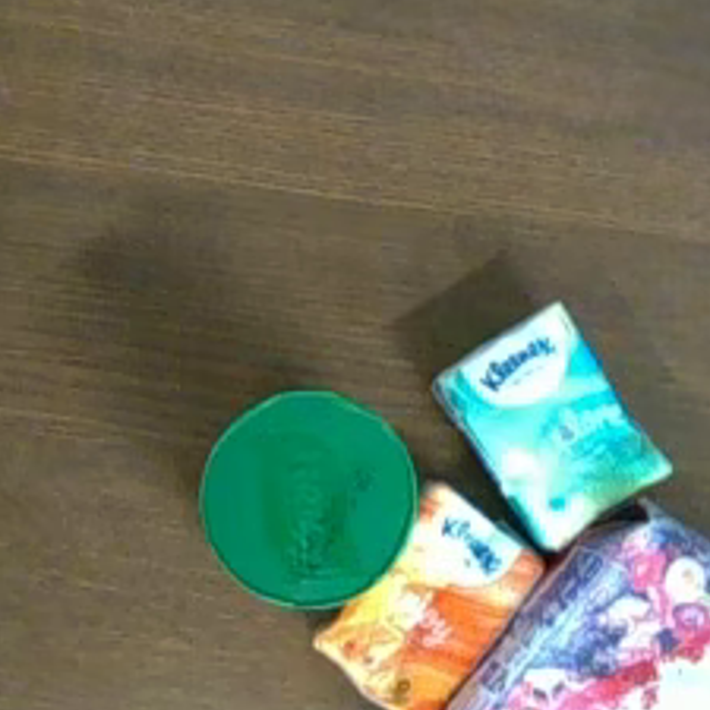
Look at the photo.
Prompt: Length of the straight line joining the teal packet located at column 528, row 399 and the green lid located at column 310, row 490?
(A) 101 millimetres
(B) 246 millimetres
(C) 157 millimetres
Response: A

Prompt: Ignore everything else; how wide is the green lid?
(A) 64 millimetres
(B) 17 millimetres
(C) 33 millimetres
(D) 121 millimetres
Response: A

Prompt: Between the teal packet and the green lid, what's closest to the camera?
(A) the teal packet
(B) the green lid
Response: B

